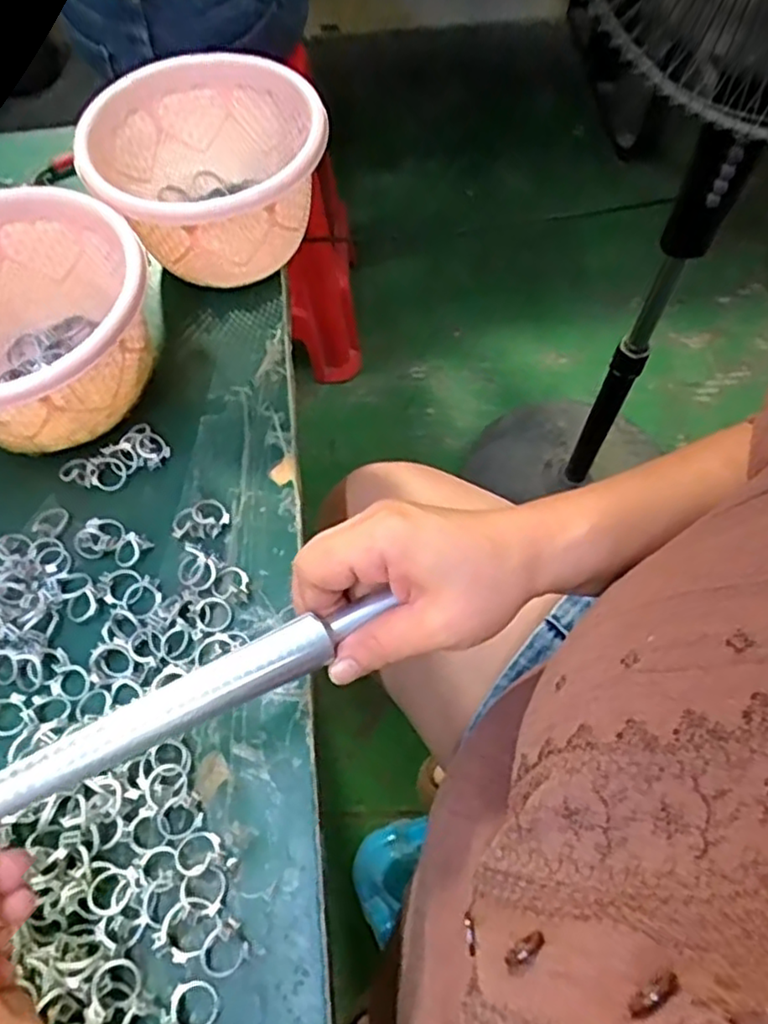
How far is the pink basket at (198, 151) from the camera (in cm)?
43.0
